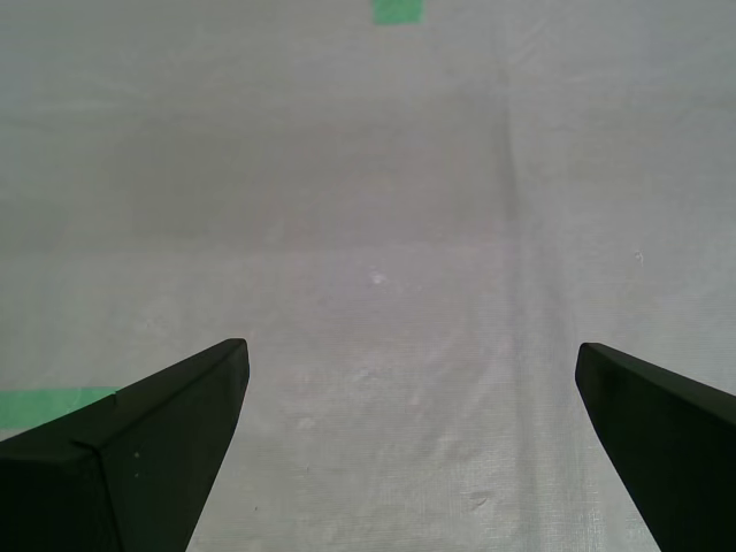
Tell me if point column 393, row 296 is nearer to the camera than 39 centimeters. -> Yes.
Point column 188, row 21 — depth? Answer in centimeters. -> 24 centimeters.
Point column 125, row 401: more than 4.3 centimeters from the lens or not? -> Yes.
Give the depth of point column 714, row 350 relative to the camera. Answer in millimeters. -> 231 millimeters.
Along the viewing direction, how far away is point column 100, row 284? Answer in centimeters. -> 23 centimeters.
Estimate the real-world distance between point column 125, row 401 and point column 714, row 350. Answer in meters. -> 0.27 meters.
